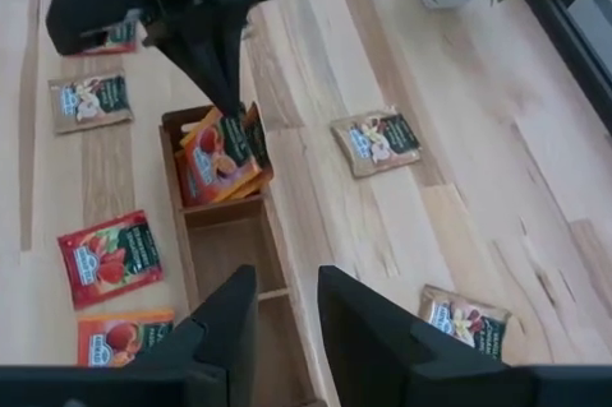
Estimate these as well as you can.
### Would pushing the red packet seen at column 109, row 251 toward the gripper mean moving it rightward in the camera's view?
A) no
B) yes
B

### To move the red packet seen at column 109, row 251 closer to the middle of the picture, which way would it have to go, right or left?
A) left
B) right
B

